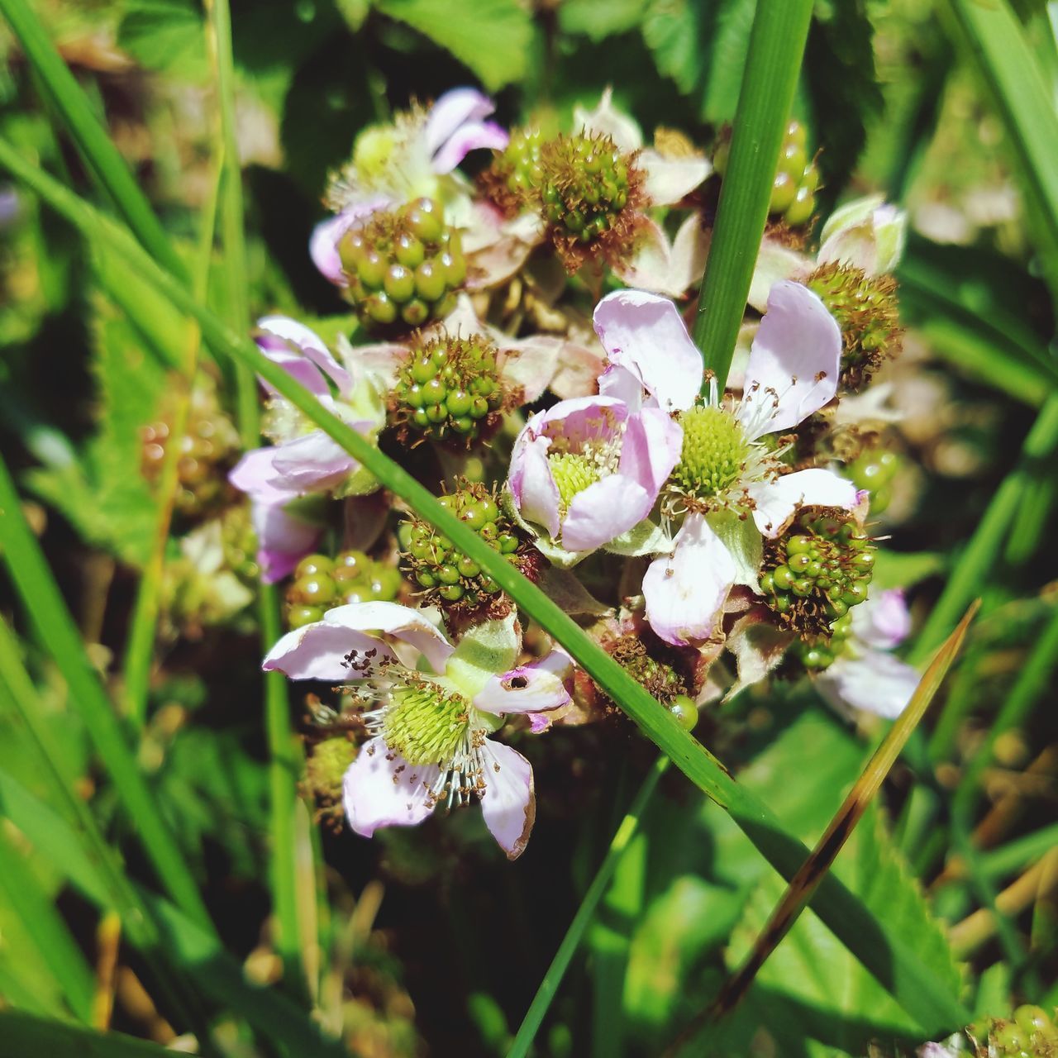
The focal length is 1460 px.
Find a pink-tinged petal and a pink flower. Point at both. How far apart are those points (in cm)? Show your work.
Pink-tinged petal: at (789, 361), depth ≈ 12.5 cm
Pink flower: at (725, 441), depth ≈ 12.4 cm
Offset in the image plane ≈ 0.9 cm
Depth offset = 12.5 − 12.4 = 0.1 cm
Total distance = √(offset in the image plane² + depth offset²) = √(0.9² + 0.1²) = 0.9 cm
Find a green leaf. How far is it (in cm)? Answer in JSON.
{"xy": [827, 967], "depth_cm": 14.9}
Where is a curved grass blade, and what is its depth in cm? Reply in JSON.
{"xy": [837, 831], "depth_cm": 11.4}
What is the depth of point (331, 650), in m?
0.127
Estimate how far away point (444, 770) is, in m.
0.128
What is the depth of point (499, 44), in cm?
16.0
